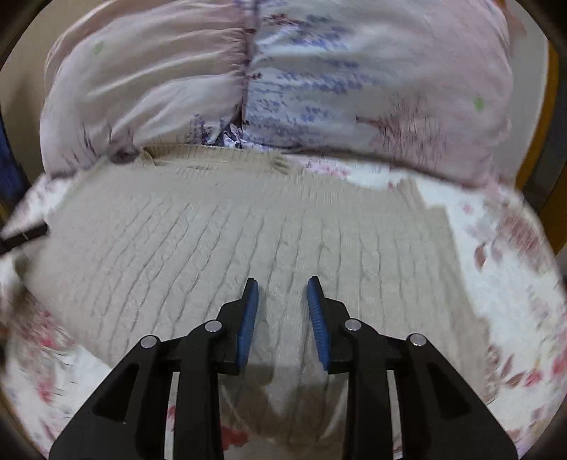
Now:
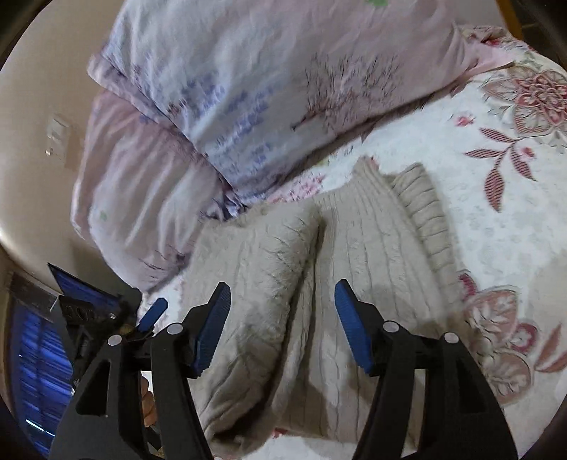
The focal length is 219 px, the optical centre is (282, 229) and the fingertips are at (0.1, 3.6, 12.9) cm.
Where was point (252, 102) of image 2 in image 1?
[354, 75]
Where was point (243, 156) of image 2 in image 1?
[295, 103]
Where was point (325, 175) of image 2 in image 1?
[351, 173]
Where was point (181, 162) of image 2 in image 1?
[227, 62]
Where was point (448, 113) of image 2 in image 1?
[459, 198]
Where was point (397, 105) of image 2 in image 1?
[429, 169]
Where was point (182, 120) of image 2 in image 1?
[273, 32]
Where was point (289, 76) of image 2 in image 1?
[395, 89]
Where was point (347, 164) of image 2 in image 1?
[373, 178]
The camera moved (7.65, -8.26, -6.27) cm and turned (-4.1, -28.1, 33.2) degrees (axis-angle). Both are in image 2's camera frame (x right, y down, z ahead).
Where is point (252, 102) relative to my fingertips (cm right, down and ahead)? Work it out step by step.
In image 1: (354, 75)
Lens distortion: too large to triangulate
Depth: about 20.3 cm
Right of the camera: about -3.2 cm
Down from the camera: about -13.6 cm
From the fingertips = (right, down, depth) - fingertips = (-3.2, -13.6, 20.3) - (0.1, 3.6, 12.9) = (-3.3, -17.2, 7.4) cm
Between the fingers? no
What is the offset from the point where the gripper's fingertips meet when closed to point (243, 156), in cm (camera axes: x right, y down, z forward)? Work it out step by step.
In image 1: (295, 103)
Lens distortion: too large to triangulate
Depth: about 26.5 cm
Right of the camera: about -5.0 cm
Down from the camera: about -9.4 cm
From the fingertips = (right, down, depth) - fingertips = (-5.0, -9.4, 26.5) - (0.1, 3.6, 12.9) = (-5.1, -13.0, 13.6) cm
Between the fingers? no
